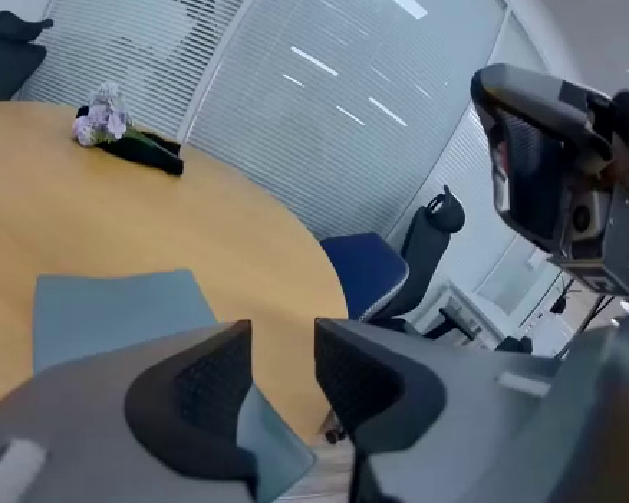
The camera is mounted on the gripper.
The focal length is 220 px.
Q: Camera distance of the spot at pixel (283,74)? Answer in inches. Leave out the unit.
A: 26.1
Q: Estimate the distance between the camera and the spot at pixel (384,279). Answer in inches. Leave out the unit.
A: 27.3
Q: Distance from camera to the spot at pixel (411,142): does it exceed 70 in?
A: no
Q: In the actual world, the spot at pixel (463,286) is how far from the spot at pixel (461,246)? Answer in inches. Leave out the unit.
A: 15.1
